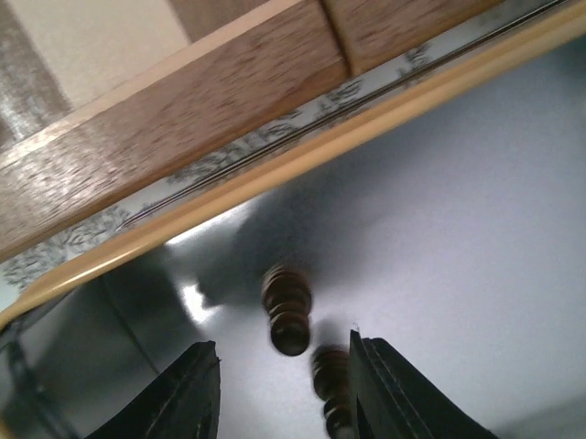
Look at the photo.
### Not the pixel distance, the real one: how far is point x=64, y=149 from point x=169, y=125?
About 25 millimetres.

### Can you tell if point x=529, y=356 is closer to the camera than point x=64, y=149? Write 1 for yes and 0 for no.
0

### Relative to the camera, is point x=36, y=254 nearer than point x=13, y=71? Write 1 for yes and 0 for no.
0

### What depth would a depth sensor at the camera report for point x=424, y=183?
Point x=424, y=183 sits about 115 millimetres away.

### How far does the camera sit from point x=129, y=347?
Approximately 120 millimetres.

### How far is point x=36, y=254 from point x=529, y=356?
Estimated: 163 millimetres.

### If I'm looking through this camera, how far away is point x=169, y=125?
It's 87 millimetres away.

### need distance point x=424, y=183 to point x=13, y=71
Around 106 millimetres, point to point.

